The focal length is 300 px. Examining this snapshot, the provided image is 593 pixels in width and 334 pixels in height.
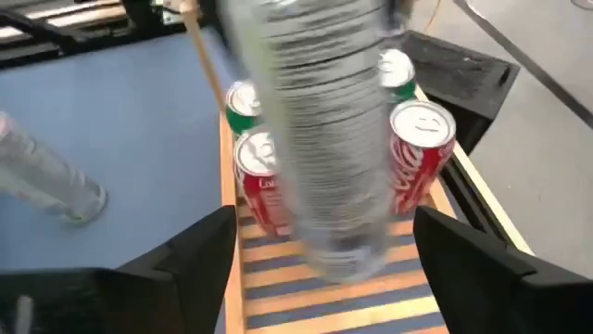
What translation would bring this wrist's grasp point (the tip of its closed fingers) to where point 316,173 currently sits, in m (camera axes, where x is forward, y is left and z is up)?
(0.017, 0.003, 0.016)

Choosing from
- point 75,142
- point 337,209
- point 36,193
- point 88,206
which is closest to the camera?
point 337,209

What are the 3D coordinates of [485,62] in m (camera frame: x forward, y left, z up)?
(0.838, -0.525, 0.298)

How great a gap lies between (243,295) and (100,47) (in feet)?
1.740

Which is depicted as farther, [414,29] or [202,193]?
[414,29]

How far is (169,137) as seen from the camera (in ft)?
1.421

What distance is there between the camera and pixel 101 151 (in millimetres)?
428

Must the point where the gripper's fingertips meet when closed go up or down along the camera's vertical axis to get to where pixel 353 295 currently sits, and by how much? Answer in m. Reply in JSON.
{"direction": "down", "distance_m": 0.109}

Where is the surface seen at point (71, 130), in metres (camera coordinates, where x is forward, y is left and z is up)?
(0.453, 0.346, 0.058)

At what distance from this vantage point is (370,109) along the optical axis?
11.4cm

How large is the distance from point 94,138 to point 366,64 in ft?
1.542

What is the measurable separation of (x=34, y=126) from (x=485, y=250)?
604mm

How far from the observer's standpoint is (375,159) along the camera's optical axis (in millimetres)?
128

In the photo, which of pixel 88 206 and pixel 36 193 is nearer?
pixel 36 193

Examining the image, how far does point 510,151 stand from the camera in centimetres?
134.0

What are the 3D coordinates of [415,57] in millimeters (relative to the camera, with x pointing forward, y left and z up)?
(884, -343, 329)

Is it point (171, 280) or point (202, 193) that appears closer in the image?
point (171, 280)

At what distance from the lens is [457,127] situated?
2.730 feet

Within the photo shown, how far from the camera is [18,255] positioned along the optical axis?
13.82 inches

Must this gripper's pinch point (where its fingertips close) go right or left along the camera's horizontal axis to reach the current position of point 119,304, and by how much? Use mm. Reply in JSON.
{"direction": "left", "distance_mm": 38}

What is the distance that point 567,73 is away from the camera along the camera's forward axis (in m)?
1.565

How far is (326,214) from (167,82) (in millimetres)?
457

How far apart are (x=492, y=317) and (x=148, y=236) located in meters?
0.366

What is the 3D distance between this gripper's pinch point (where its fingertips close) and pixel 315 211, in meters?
0.032

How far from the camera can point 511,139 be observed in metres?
1.373

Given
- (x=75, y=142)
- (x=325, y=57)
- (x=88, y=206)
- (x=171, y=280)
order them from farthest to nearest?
(x=75, y=142) > (x=88, y=206) > (x=325, y=57) > (x=171, y=280)

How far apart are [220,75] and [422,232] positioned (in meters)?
0.466
